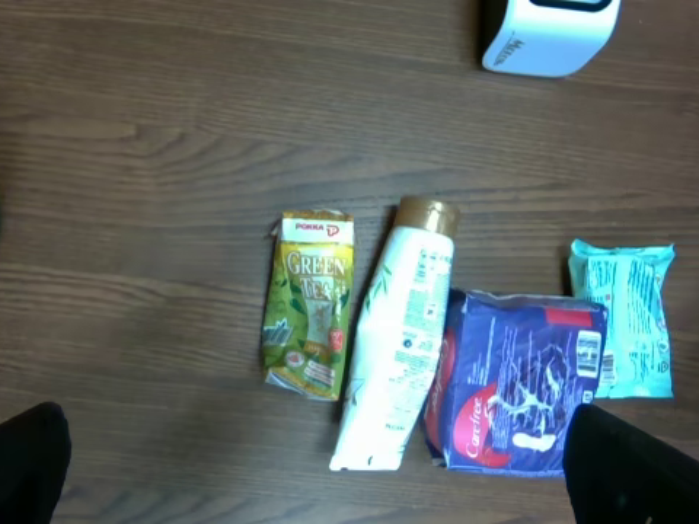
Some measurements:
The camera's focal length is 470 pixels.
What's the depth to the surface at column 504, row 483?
Roughly 39.8 cm.

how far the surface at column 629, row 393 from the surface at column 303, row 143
The distance is about 33.9 cm.

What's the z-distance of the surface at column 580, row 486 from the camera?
Depth: 8.7 cm.

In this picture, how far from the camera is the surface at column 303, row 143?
It's roughly 39.4 cm from the lens.

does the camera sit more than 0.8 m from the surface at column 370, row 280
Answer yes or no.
no

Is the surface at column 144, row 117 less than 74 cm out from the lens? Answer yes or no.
yes

